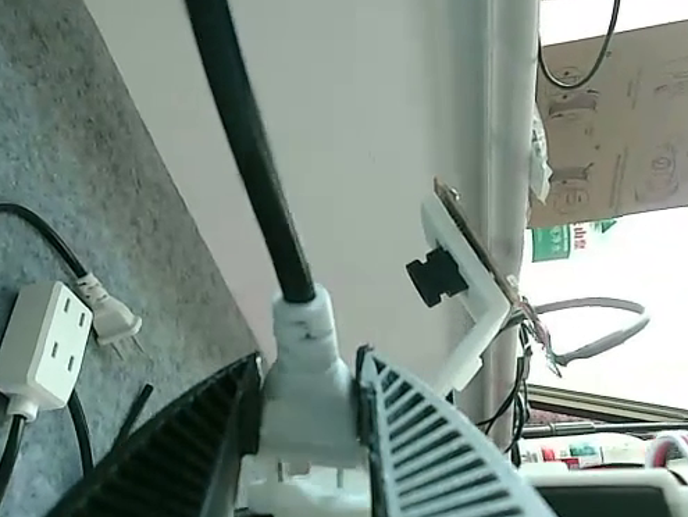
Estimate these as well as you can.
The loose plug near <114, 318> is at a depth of 0.330 meters.
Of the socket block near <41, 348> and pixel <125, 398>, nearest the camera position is the socket block near <41, 348>.
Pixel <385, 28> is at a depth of 0.420 meters.
